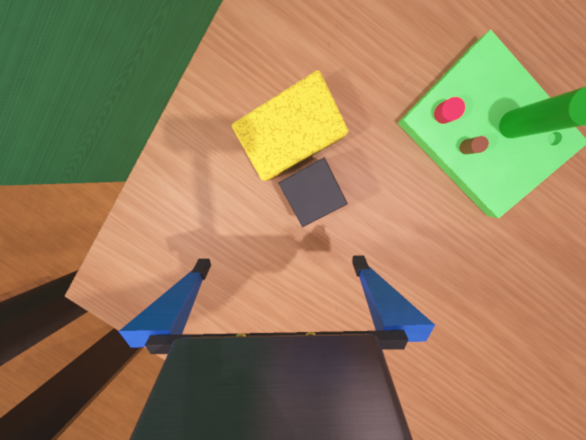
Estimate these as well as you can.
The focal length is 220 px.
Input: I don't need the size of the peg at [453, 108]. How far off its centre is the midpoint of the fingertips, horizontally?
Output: 7.2 in
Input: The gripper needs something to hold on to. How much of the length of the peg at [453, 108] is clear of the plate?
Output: 0.5 in
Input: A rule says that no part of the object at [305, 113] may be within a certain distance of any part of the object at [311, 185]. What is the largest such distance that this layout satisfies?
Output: 0.3 in
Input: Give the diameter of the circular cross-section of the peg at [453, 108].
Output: 0.7 in
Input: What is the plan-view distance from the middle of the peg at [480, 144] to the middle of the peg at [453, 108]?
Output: 1.5 in
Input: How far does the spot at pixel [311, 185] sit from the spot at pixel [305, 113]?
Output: 2.4 in
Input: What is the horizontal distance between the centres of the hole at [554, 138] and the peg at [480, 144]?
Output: 2.9 in
